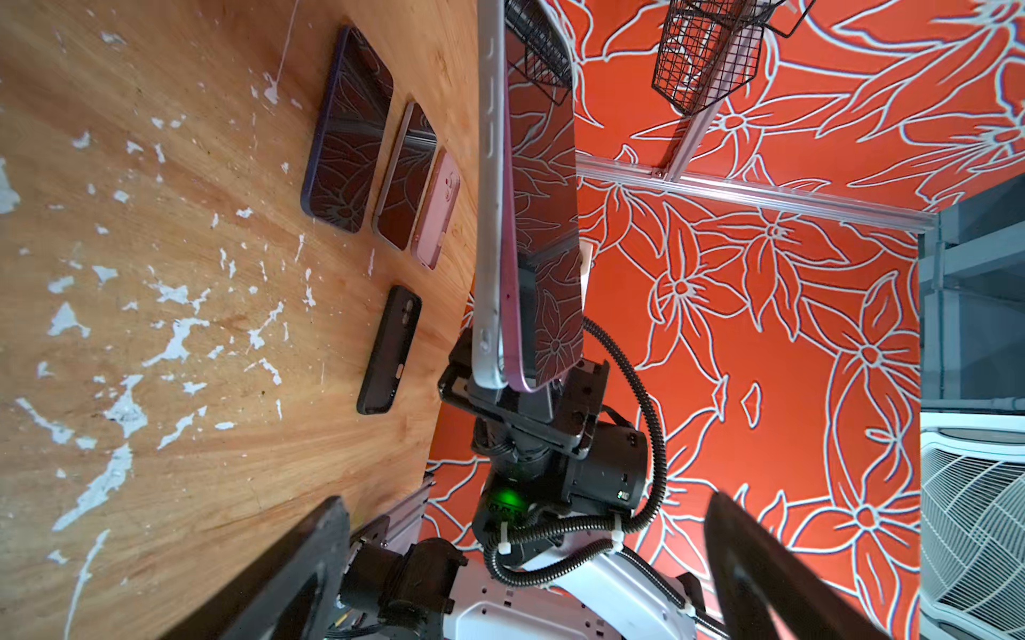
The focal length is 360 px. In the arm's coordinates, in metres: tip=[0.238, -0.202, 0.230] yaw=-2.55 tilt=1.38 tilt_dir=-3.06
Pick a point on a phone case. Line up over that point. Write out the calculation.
Phone case: pixel (488, 222)
Spot straight below the gripper: left of the picture
Offset right in the picture ≈ 0.081 m
Offset up in the picture ≈ 0.017 m
Picture right, in the arm's axes = (cos(yaw), sin(yaw)) = (cos(-2.55), sin(-2.55)) = (-0.830, -0.558)
Picture up, in the arm's axes = (-sin(yaw), cos(yaw)) = (0.558, -0.830)
Move = offset right × picture right + offset up × picture up = 0.081 × (-0.830, -0.558) + 0.017 × (0.558, -0.830) = (-0.058, -0.059) m
Target = tip + move = (0.238, -0.202) + (-0.058, -0.059) = (0.180, -0.261) m
Length of the move = √((-0.058)² + (-0.059)²) = 0.083 m
Lined up before the move (within 0.02 m)? 0.083 ≥ 0.02, so no
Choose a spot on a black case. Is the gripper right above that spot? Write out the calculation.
Black case: pixel (389, 350)
Spot straight below the gripper: left of the picture
Offset right in the picture ≈ 0.168 m
Offset up in the picture ≈ -0.298 m
Picture right, in the arm's axes = (cos(yaw), sin(yaw)) = (cos(-2.55), sin(-2.55)) = (-0.830, -0.558)
Picture up, in the arm's axes = (-sin(yaw), cos(yaw)) = (0.558, -0.830)
Move = offset right × picture right + offset up × picture up = 0.168 × (-0.830, -0.558) + (-0.298) × (0.558, -0.830) = (-0.306, 0.154) m
Target = tip + move = (0.238, -0.202) + (-0.306, 0.154) = (-0.068, -0.048) m
Length of the move = √((-0.306)² + 0.154²) = 0.343 m
Lined up (within 0.02 m)? 0.343 ≥ 0.02, so no
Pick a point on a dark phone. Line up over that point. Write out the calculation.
Dark phone: pixel (346, 134)
Spot straight below the gripper: left of the picture
Offset right in the picture ≈ 0.237 m
Offset up in the picture ≈ -0.065 m
Picture right, in the arm's axes = (cos(yaw), sin(yaw)) = (cos(-2.55), sin(-2.55)) = (-0.830, -0.558)
Picture up, in the arm's axes = (-sin(yaw), cos(yaw)) = (0.558, -0.830)
Move = offset right × picture right + offset up × picture up = 0.237 × (-0.830, -0.558) + (-0.065) × (0.558, -0.830) = (-0.233, -0.078) m
Target = tip + move = (0.238, -0.202) + (-0.233, -0.078) = (0.005, -0.280) m
Length of the move = √((-0.233)² + (-0.078)²) = 0.246 m
Lined up before the move (within 0.02 m)? 0.246 ≥ 0.02, so no
